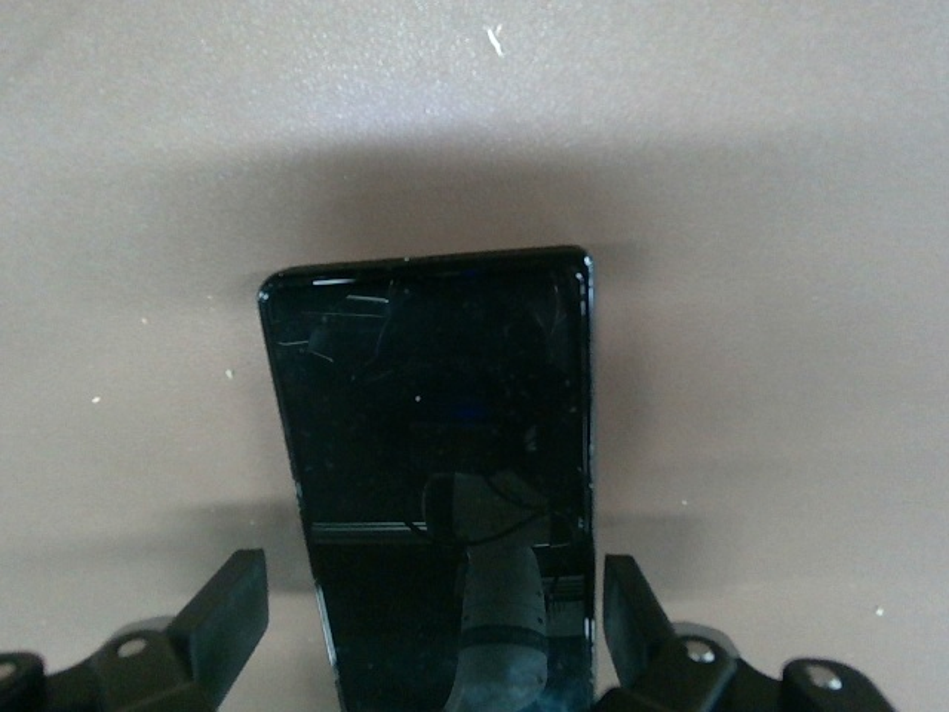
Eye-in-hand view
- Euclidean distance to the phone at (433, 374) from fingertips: 7.0 centimeters
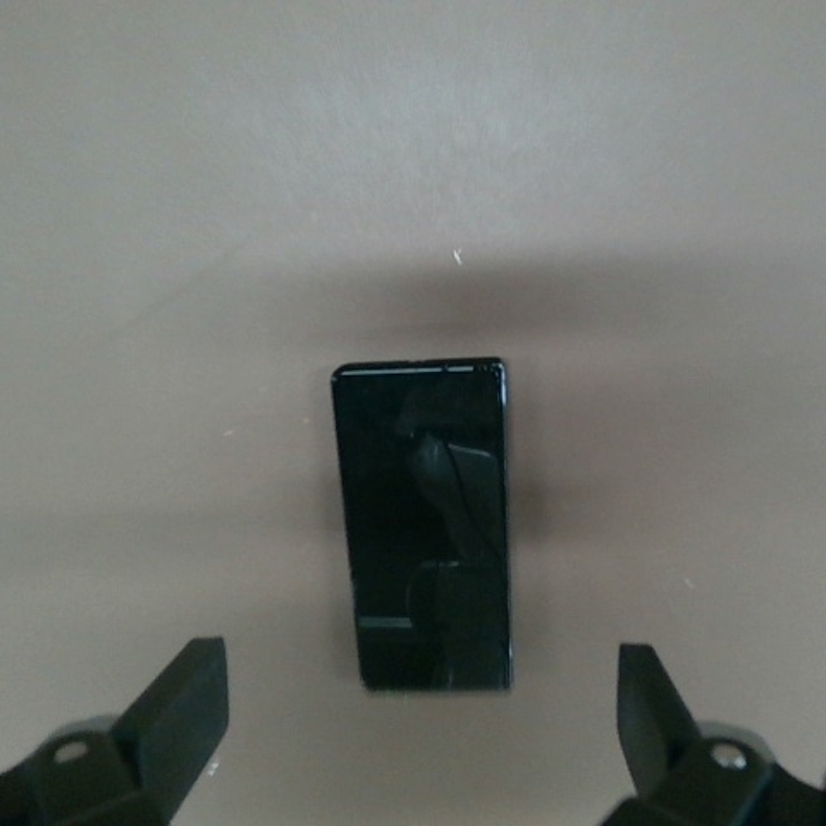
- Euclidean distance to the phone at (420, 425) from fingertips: 11.8 centimeters
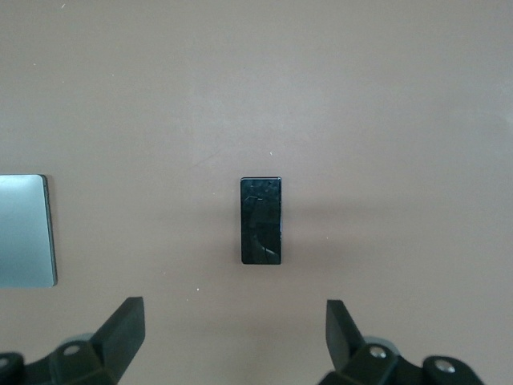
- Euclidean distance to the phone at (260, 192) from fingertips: 38.5 centimeters
